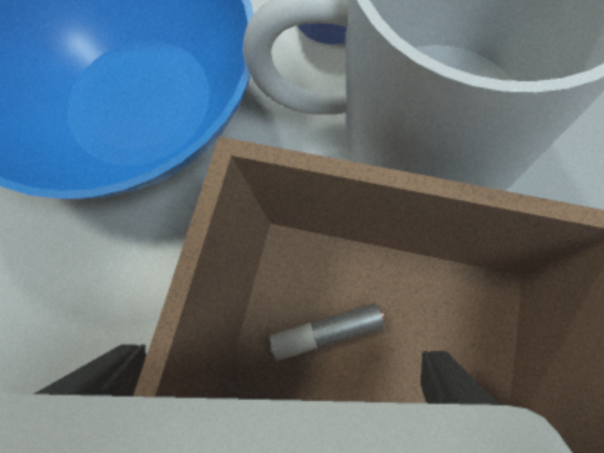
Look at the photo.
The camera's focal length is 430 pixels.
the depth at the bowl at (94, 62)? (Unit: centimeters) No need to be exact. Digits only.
22
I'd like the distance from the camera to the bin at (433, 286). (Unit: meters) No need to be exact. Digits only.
0.18
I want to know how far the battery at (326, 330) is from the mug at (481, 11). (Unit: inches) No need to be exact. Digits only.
6
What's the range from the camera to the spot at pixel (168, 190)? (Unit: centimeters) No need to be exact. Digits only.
20
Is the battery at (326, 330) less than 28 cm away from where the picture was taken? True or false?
true
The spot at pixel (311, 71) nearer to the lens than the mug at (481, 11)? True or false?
false
